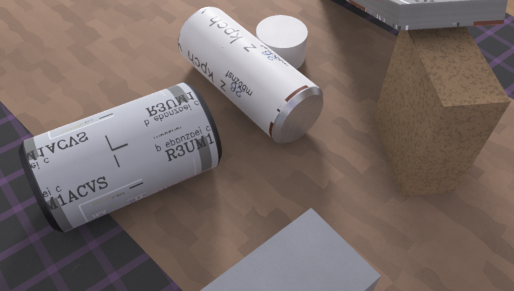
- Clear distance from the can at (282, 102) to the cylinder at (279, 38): 6 mm
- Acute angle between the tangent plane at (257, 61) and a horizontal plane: 8 deg
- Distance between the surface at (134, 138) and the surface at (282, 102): 108 mm
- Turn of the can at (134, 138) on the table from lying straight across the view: 29 deg
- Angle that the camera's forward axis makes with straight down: 38 deg
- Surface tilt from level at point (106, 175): 52 deg
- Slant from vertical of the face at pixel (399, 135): 0 deg
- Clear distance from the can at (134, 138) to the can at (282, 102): 32 mm
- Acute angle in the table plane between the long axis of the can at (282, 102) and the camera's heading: 41 deg
